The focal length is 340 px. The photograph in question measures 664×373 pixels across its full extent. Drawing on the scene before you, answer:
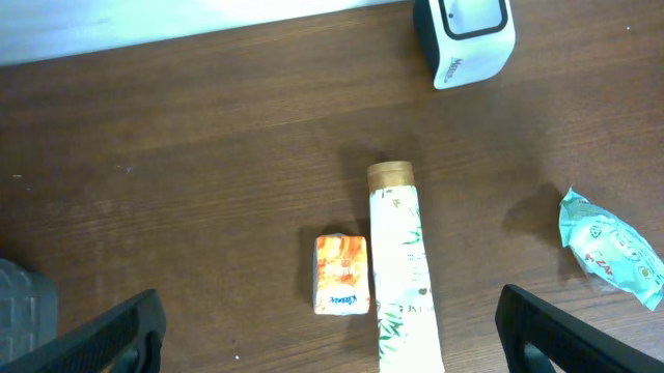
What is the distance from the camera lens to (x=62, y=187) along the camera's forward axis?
0.383 metres

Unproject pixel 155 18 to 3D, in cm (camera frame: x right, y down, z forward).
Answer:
(-21.7, -20.7, 40.7)

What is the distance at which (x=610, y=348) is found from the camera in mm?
63

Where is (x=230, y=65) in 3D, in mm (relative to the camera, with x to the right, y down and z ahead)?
(-130, -155, 426)

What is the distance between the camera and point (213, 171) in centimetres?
39.0

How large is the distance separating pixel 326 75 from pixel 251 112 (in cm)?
10.5

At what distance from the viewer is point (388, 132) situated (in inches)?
15.97

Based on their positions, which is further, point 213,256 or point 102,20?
point 102,20

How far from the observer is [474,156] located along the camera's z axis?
0.399 metres

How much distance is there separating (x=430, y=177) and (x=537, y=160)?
134 mm

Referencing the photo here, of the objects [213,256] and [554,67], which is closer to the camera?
[213,256]

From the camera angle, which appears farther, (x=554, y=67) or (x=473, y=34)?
(x=554, y=67)

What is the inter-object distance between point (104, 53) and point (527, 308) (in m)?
0.527

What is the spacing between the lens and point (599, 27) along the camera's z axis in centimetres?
44.9

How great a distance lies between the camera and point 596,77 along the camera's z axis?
0.429 metres

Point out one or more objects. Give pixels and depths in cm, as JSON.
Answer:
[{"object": "tube", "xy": [403, 270], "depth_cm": 32.4}]

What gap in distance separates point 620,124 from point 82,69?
2.222 feet

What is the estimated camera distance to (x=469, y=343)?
346mm
